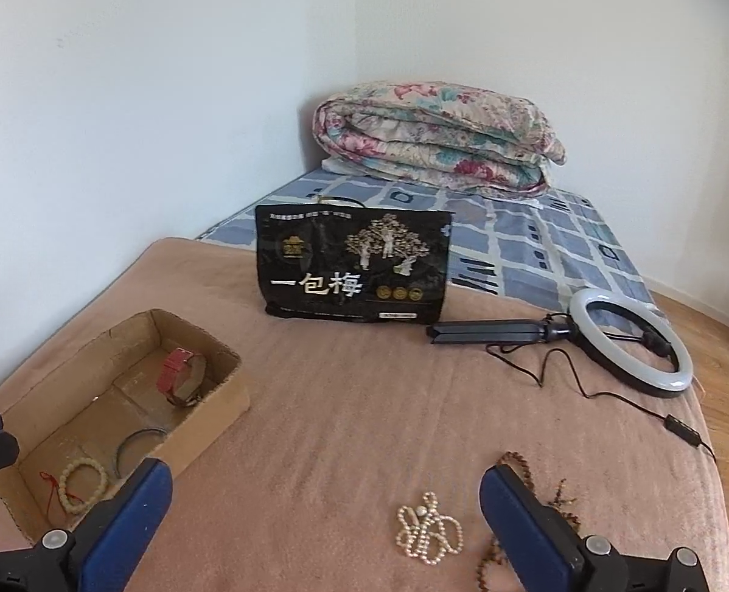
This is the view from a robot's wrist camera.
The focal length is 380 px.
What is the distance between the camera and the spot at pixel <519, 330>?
463 millimeters

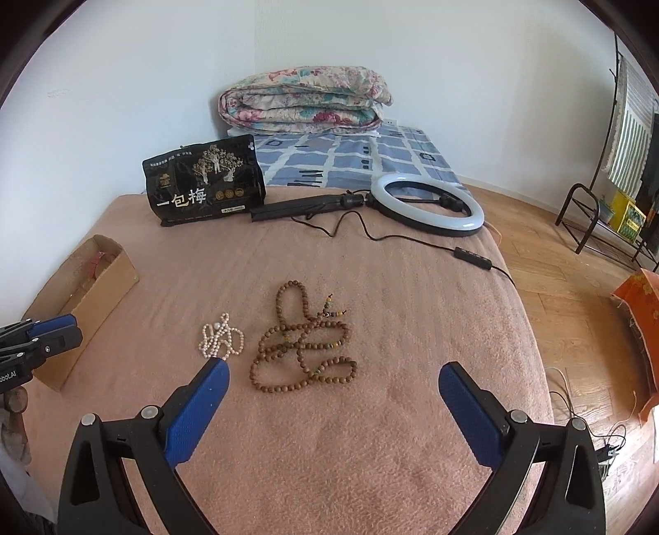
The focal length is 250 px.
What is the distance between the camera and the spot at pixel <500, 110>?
1007 millimeters

